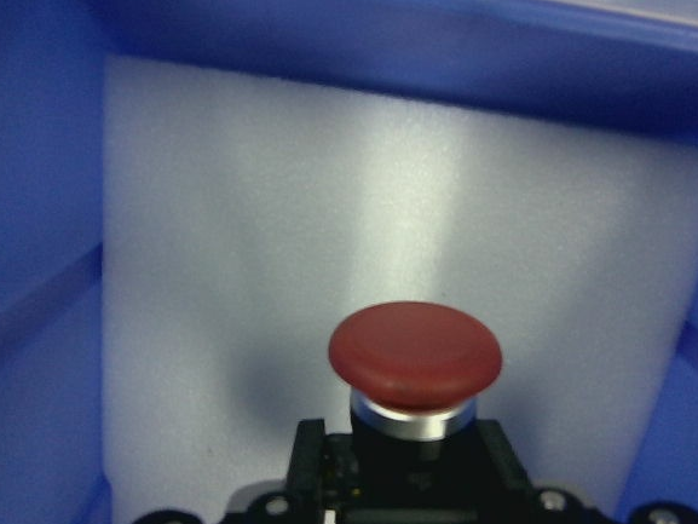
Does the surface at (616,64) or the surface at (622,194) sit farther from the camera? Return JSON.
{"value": "surface at (622,194)"}
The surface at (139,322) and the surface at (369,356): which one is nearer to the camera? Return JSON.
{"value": "surface at (369,356)"}
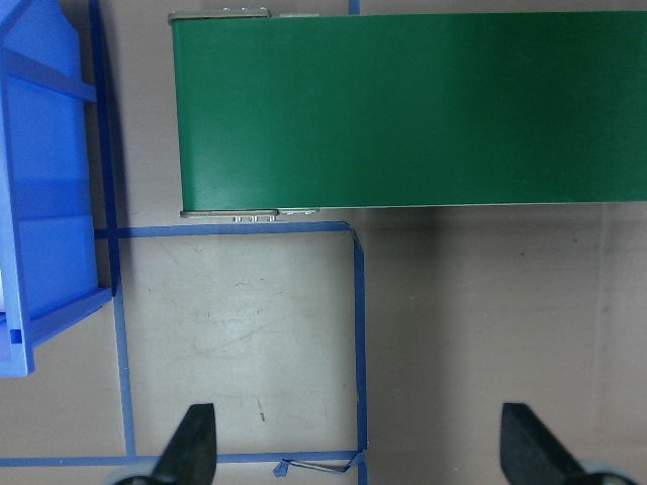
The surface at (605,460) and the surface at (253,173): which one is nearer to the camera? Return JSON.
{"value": "surface at (253,173)"}
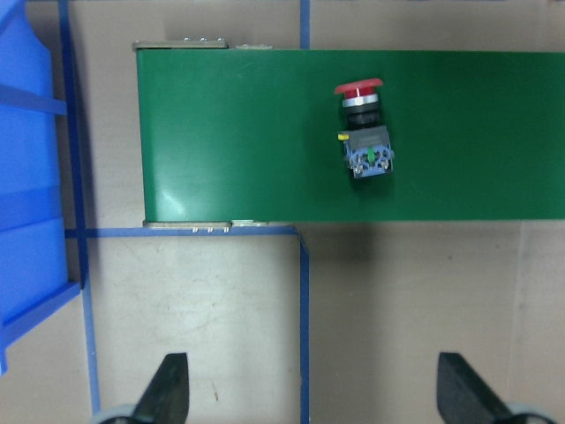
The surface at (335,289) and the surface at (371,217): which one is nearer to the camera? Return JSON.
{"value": "surface at (371,217)"}
